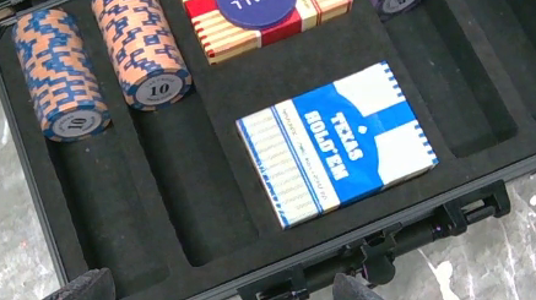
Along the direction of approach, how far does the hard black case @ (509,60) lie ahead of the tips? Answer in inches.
Around 8.1 in forward.
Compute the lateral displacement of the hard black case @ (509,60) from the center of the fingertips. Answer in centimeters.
Best guess: 16.9 cm right.
